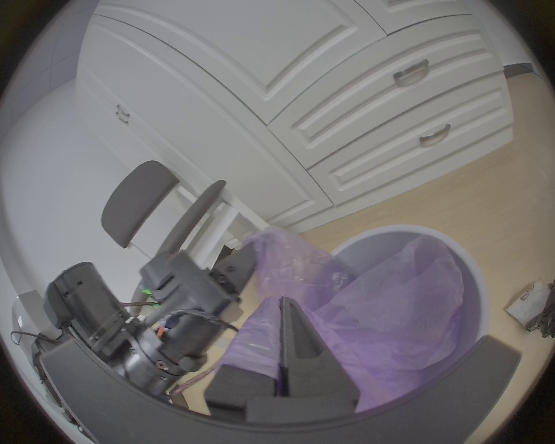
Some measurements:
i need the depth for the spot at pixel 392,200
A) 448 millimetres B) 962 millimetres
A)
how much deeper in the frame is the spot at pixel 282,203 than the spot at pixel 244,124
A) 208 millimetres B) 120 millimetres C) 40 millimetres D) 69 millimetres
A)
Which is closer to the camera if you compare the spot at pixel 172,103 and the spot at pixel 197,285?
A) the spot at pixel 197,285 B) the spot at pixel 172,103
A)
